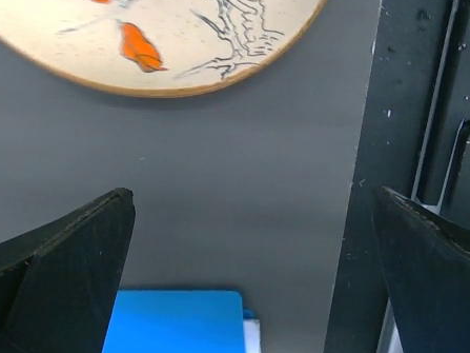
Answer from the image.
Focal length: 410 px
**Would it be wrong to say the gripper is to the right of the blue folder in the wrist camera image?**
No.

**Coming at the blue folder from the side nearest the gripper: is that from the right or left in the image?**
Right.

